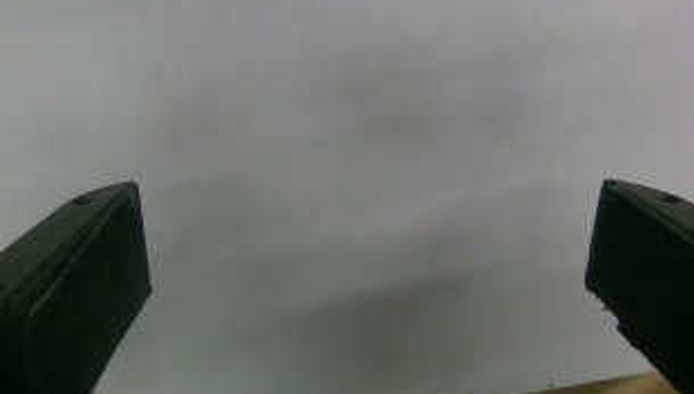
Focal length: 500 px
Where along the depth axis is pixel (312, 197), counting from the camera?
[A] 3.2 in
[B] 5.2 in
[B] 5.2 in
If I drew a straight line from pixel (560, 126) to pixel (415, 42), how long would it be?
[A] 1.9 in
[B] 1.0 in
[A] 1.9 in
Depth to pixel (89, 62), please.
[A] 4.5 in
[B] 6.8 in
[A] 4.5 in
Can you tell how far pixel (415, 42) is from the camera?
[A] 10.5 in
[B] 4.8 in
[B] 4.8 in
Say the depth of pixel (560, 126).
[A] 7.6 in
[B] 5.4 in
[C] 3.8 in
[B] 5.4 in
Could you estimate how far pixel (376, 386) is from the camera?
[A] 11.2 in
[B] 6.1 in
[B] 6.1 in
